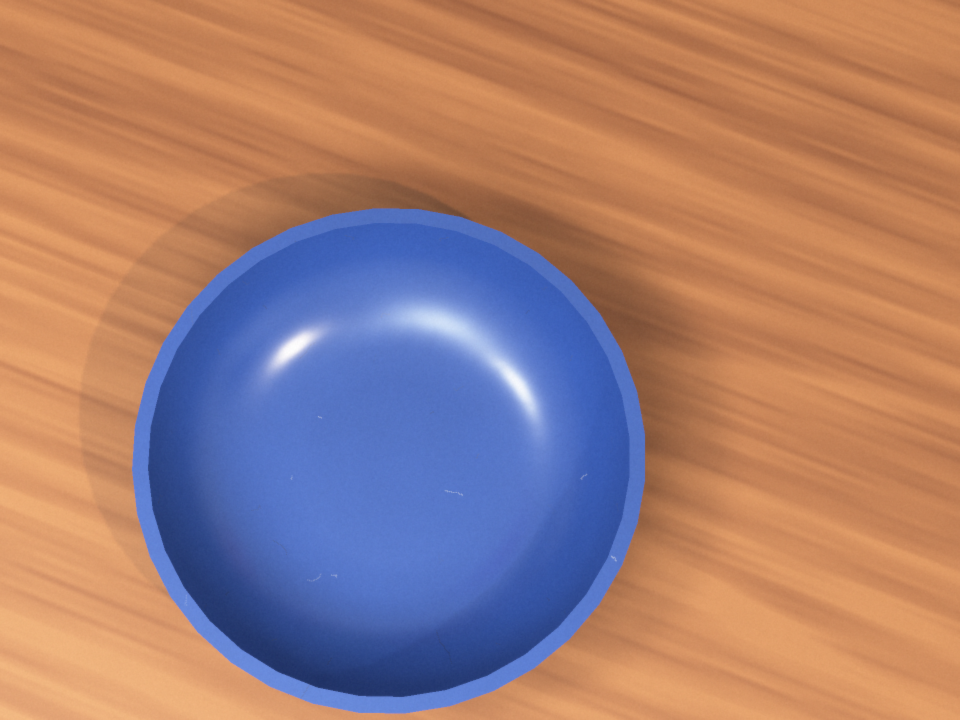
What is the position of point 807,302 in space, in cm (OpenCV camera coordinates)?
(6.8, -1.2, 36.1)

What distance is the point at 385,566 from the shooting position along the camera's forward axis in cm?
34.4

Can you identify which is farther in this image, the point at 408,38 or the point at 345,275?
the point at 408,38

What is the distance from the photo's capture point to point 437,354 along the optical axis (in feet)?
1.162

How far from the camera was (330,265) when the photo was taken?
0.347 metres

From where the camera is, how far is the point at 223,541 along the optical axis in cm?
34.0

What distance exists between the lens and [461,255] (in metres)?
0.345

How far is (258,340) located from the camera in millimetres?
349

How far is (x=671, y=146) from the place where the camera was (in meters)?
0.369

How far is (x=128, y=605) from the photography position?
13.64 inches

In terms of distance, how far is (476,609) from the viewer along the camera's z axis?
1.114ft

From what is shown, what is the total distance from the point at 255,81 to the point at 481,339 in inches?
2.99

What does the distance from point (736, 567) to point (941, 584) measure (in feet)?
0.134

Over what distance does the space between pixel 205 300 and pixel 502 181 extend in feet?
0.231

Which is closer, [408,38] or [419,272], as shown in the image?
[419,272]

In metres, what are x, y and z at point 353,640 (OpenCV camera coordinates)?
(-0.024, 0.054, 0.336)

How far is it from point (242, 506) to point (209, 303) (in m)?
0.041

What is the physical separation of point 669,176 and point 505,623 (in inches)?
3.99

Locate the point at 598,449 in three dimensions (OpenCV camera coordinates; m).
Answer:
(0.023, 0.017, 0.340)

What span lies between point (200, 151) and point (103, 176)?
0.021m

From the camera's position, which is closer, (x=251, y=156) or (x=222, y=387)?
(x=222, y=387)
